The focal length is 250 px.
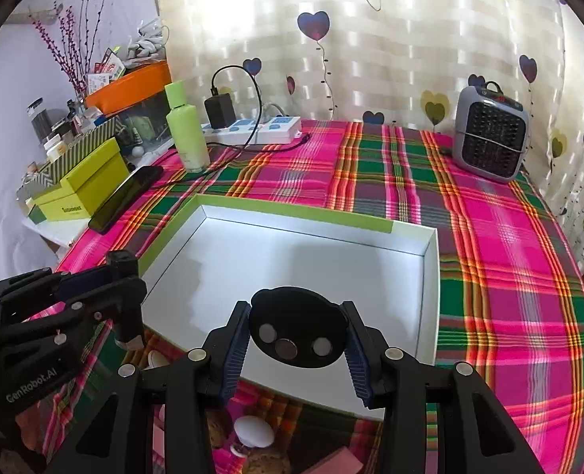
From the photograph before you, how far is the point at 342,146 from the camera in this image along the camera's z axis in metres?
0.364

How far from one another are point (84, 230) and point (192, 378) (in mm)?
420

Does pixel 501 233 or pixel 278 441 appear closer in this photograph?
pixel 278 441

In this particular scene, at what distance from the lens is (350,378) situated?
0.455 feet

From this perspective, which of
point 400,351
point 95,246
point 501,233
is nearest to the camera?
point 400,351

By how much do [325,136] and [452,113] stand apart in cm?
27.8

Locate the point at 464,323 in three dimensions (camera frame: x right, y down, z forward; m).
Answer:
(0.135, 0.066, 0.147)

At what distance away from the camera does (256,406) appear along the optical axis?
0.433 feet

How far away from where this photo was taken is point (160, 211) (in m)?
0.304

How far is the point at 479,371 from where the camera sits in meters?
0.117

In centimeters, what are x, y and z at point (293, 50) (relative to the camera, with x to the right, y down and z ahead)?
(0.4, -37.8, 38.9)

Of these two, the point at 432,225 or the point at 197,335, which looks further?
the point at 432,225

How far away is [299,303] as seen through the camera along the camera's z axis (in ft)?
0.324

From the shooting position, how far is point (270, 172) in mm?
320

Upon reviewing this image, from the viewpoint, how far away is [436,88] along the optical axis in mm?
357

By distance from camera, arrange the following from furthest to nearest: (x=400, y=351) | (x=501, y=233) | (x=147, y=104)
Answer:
(x=147, y=104)
(x=501, y=233)
(x=400, y=351)

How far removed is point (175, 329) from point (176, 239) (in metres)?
0.096

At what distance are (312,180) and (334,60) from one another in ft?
0.946

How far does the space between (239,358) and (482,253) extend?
23.7 cm

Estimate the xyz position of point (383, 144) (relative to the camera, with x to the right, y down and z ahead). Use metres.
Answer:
(0.148, -0.151, 0.359)

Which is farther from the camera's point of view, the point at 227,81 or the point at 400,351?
the point at 227,81

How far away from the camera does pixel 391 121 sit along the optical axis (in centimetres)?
43.3

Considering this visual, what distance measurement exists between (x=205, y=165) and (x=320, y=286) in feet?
0.938
